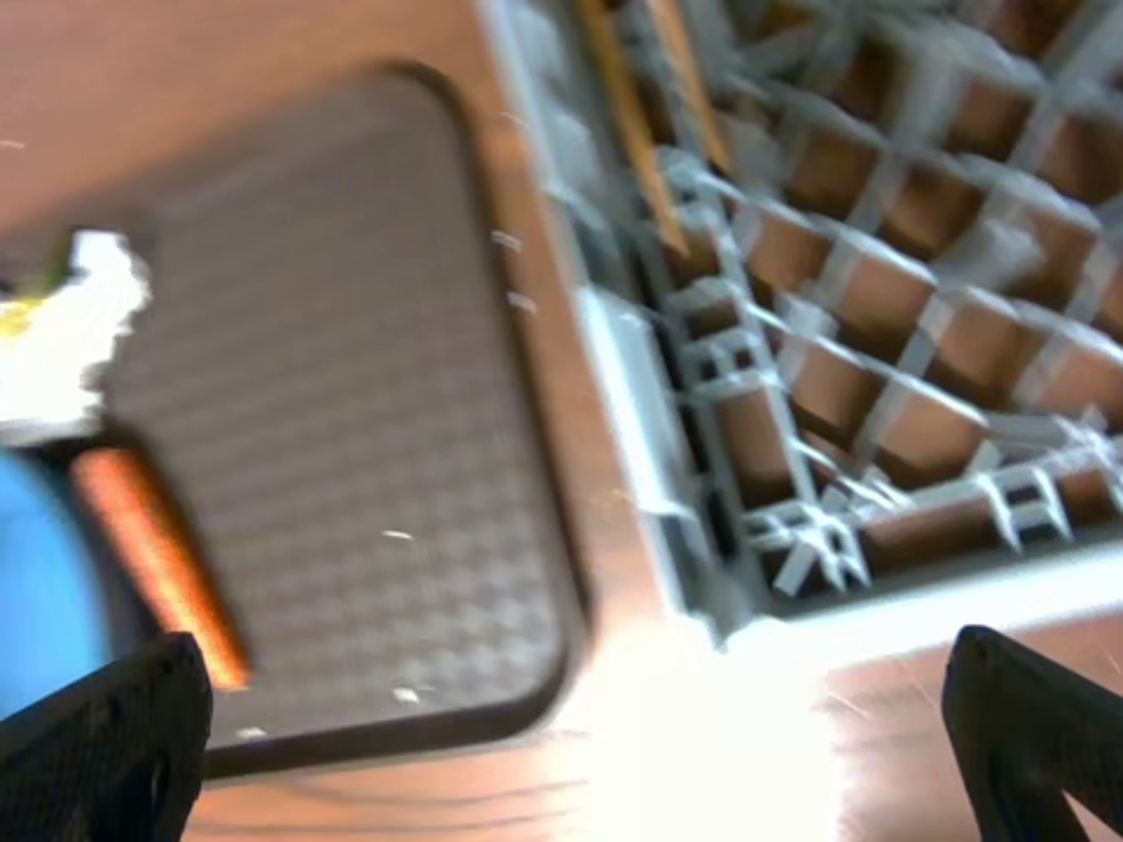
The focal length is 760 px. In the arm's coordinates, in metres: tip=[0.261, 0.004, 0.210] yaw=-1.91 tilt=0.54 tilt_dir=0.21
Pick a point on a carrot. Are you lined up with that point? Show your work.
Carrot: pixel (111, 478)
Going straight down, the gripper lands at: (699, 547)
Gap right in the image ≈ -0.290 m
Gap up in the image ≈ 0.011 m
Image right, in the arm's axes = (cos(yaw), sin(yaw)) = (cos(-1.91), sin(-1.91)) = (-0.333, -0.943)
Image up, in the arm's axes = (-sin(yaw), cos(yaw)) = (0.943, -0.333)
Move = gap right × image right + gap up × image up = -0.290 × (-0.333, -0.943) + 0.011 × (0.943, -0.333) = (0.107, 0.270) m
Goal = tip + move = (0.261, 0.004) + (0.107, 0.270) = (0.368, 0.274) m
Distance to move = √(0.107² + 0.270²) = 0.290 m
Lined up (within 0.02 m)? 0.290 ≥ 0.02, so no
